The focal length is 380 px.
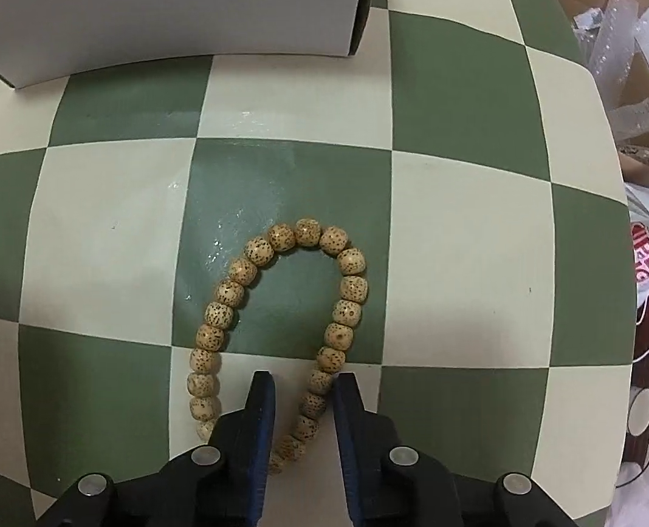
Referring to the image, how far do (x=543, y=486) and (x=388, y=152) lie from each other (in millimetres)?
160

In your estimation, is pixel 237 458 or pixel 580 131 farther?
pixel 580 131

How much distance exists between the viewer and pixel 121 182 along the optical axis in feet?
0.424

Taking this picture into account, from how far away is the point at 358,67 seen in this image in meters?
0.141

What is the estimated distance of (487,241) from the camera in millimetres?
136

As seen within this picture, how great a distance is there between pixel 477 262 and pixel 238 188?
3.66 inches

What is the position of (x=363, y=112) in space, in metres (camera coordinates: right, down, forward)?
(0.016, -0.059, 0.139)

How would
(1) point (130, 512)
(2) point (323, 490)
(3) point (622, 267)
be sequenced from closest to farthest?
(1) point (130, 512), (2) point (323, 490), (3) point (622, 267)

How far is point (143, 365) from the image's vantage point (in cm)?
12.2

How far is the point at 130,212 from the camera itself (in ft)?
0.420

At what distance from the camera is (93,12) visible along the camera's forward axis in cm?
9.8

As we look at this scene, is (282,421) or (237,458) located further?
(282,421)

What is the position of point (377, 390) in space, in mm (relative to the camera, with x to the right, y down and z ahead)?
(19, 45, 126)

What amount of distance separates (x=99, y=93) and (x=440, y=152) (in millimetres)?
149

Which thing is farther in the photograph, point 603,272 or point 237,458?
point 603,272

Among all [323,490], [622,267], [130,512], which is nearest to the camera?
[130,512]

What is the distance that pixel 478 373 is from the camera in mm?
129

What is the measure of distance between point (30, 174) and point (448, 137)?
0.182m

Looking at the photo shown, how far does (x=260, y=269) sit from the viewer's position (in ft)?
0.422

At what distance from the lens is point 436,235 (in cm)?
13.4

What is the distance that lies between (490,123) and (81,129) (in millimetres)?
176

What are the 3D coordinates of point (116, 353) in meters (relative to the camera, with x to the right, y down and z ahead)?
(-0.077, 0.033, 0.121)

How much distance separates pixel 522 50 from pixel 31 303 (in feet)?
0.850
